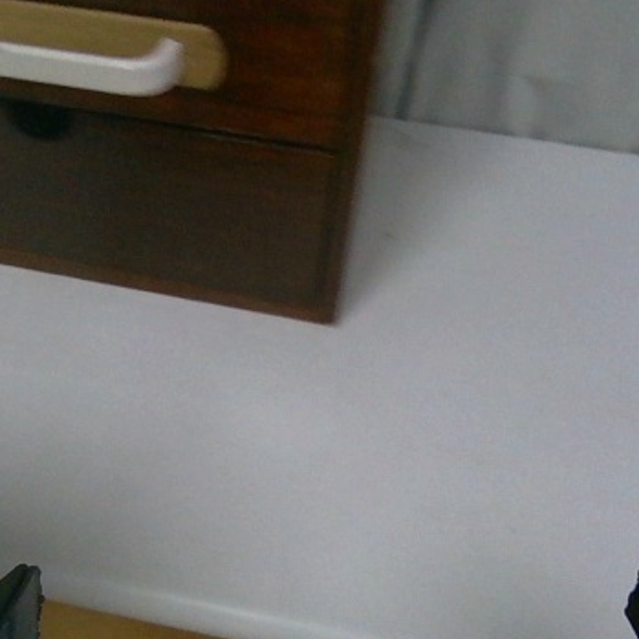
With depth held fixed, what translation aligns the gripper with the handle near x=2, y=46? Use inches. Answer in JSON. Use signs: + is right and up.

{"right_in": -4.7, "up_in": 1.8}

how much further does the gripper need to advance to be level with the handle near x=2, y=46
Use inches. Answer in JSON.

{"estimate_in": 11.3}

